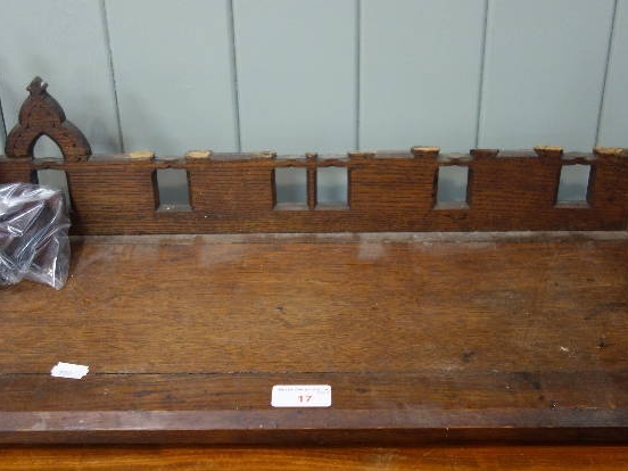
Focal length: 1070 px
Compute the depth of the gothic pointed arch ornament at (46, 125) in camera coordinates. (in cm)
The gothic pointed arch ornament at (46, 125) sits about 67.1 centimeters away.
Give the depth of the wooden back panel relative to the camera. (in cm)
Somewhere near 69.2 centimeters.
In the actual world, the wooden back panel at (370, 192) is how far from the gothic pointed arch ornament at (46, 125)? (in cm)
Estimated: 20.9 centimeters.
